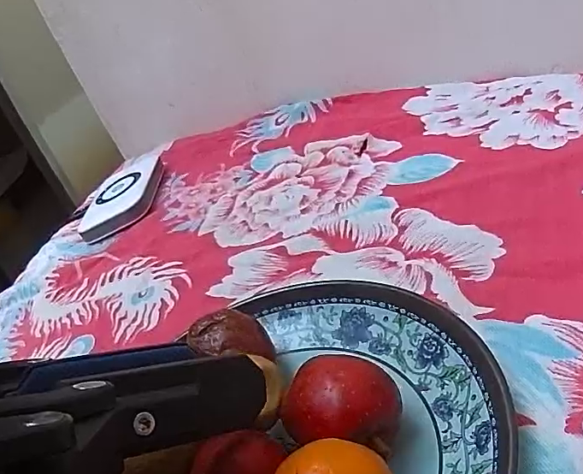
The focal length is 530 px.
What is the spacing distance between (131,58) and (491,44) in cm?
29.8

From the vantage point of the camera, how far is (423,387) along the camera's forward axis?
15.1cm

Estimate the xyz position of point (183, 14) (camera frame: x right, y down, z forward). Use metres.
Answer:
(-0.090, -0.188, 0.404)

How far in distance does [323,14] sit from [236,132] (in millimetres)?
122

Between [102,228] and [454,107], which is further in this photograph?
[102,228]

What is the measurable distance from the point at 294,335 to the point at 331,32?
0.267m

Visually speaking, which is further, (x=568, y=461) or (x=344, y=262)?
(x=344, y=262)

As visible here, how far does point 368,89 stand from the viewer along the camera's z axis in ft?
1.290

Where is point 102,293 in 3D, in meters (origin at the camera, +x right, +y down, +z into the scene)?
(-0.115, 0.030, 0.306)

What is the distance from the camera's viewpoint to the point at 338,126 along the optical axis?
14.30 inches

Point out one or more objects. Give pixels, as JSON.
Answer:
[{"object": "yellow fruit", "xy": [273, 392]}]

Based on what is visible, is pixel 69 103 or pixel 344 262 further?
pixel 69 103

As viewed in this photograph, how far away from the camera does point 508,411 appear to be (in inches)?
4.75

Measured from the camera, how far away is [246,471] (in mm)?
121

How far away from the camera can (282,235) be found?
0.896 ft

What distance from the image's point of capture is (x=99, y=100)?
1.585ft

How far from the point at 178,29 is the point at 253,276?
26.7cm

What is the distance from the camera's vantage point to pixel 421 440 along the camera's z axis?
0.137 meters
